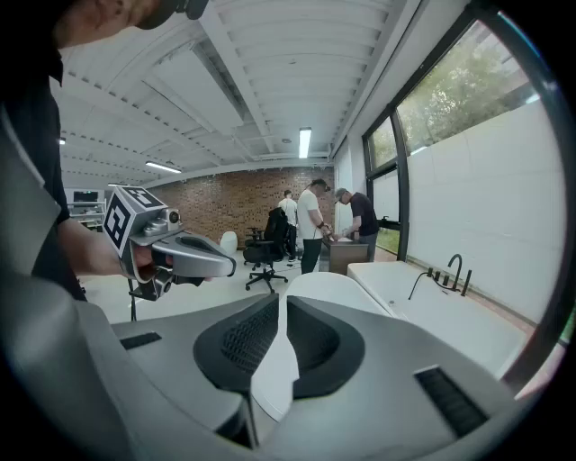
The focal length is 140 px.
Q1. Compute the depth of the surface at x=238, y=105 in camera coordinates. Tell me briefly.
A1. Along the camera's viewing axis, the surface at x=238, y=105 is 1.534 meters out.

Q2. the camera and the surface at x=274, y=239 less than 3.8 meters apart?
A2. yes

